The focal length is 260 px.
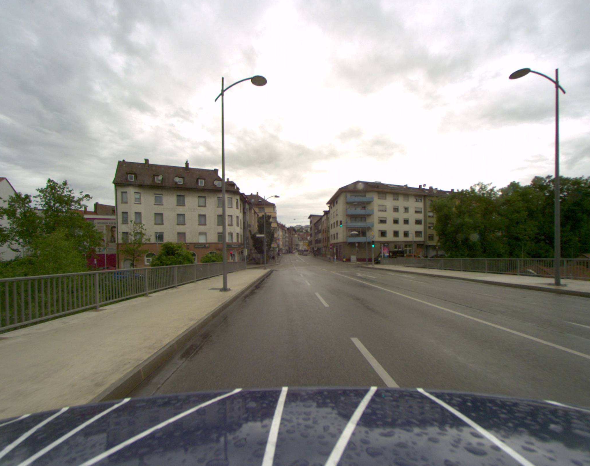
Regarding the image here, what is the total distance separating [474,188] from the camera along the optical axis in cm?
5003

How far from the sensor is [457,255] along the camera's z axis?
44825 mm

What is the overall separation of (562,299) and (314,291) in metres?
10.8

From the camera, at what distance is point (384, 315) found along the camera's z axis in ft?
28.5

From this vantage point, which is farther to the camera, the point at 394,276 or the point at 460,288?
the point at 394,276

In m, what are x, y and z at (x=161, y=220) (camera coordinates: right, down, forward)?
(-22.04, -2.02, 42.60)

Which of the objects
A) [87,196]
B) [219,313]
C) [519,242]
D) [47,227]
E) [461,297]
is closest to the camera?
[219,313]

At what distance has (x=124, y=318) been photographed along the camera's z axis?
639 centimetres

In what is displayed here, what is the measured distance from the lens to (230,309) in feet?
26.7

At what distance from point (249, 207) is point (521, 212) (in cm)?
5104

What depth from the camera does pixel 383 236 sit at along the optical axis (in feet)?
202

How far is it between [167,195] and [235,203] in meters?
11.1

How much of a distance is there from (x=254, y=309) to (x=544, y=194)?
66.5 meters

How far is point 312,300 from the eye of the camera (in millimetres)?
12352

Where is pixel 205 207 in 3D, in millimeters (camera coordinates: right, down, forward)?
(-15551, -4292, 45415)

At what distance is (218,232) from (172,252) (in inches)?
654

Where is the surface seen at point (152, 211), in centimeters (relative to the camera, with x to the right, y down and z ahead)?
(-2303, -340, 4190)

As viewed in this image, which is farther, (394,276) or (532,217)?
(532,217)

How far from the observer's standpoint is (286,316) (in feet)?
29.8

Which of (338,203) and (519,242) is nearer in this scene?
(519,242)

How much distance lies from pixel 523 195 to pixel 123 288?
64908mm

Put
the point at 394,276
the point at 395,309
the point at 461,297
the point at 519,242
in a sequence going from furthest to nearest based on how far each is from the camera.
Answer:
the point at 519,242
the point at 394,276
the point at 461,297
the point at 395,309

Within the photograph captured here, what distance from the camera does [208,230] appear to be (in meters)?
45.3
